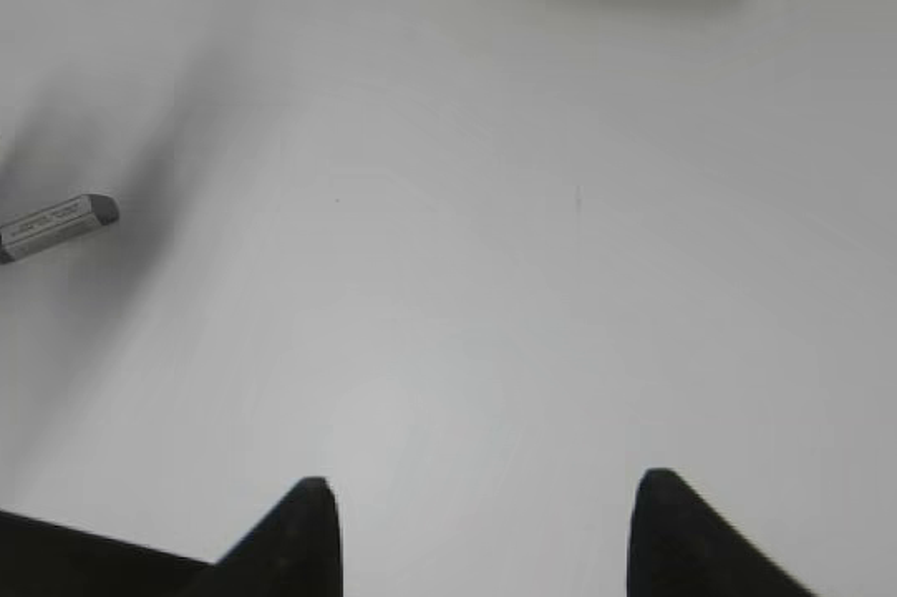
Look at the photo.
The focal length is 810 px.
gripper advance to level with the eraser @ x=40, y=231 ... 30.0 cm
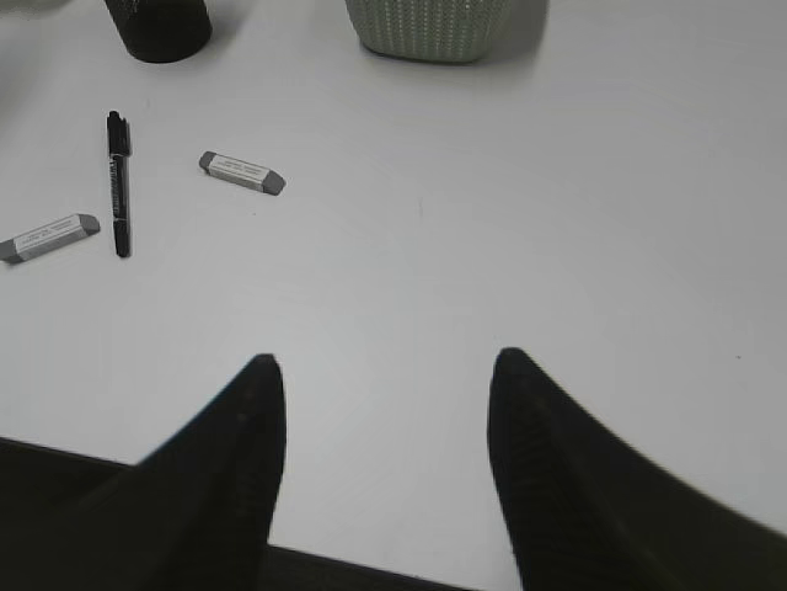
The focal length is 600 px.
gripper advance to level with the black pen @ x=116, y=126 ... 39.0 cm
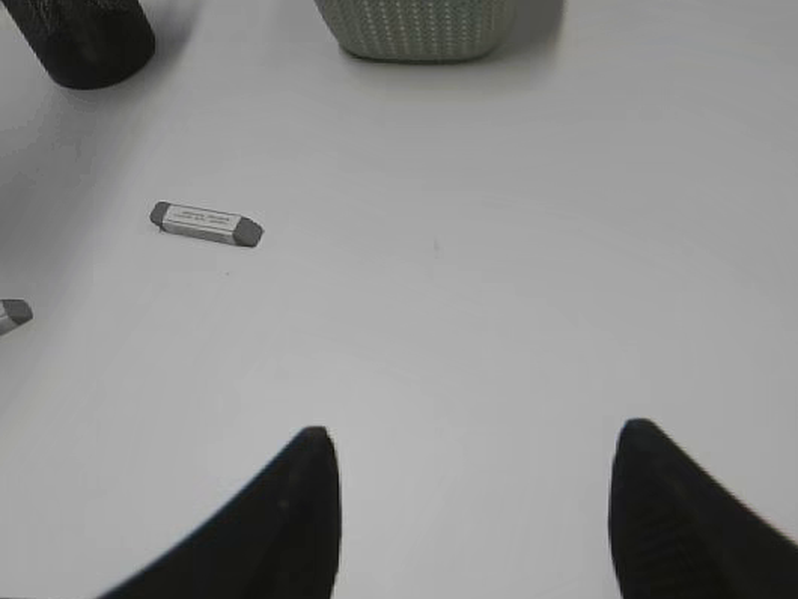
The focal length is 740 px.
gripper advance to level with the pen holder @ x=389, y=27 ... 43.0 cm
